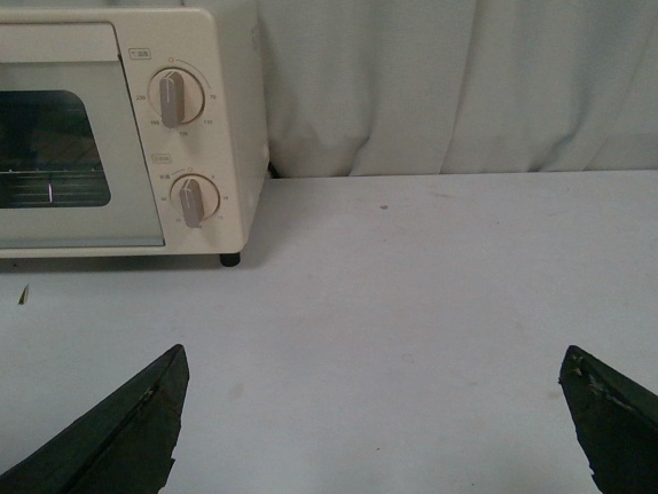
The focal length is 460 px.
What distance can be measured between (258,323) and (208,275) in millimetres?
79

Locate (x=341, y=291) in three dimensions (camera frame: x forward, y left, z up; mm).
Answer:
(368, -10, -36)

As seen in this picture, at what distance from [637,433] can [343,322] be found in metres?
0.263

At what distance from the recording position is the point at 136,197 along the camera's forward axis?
342 mm

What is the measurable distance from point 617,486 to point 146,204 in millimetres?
333

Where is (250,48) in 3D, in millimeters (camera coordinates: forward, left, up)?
(403, 69, 175)

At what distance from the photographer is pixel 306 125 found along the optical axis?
51.9 centimetres

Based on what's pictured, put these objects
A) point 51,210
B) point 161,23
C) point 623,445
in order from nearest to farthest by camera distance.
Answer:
point 623,445, point 161,23, point 51,210

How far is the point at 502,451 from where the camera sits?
0.243 m

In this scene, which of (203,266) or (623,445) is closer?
(623,445)

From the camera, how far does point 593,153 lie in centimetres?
54.4

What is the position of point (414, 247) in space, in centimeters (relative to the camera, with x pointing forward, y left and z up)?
(42.5, -7.9, 0.0)

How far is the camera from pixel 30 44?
28.3 cm

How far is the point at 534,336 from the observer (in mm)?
320

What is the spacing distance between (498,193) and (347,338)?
0.292 meters

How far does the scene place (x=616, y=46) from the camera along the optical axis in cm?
47.3

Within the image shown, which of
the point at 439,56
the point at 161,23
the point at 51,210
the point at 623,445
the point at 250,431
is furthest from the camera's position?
the point at 439,56

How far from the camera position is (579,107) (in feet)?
1.673

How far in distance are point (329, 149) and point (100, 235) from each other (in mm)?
275

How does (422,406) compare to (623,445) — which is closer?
(623,445)

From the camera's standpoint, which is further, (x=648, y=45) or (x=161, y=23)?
(x=648, y=45)

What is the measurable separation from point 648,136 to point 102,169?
1.925 feet

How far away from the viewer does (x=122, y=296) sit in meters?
0.364
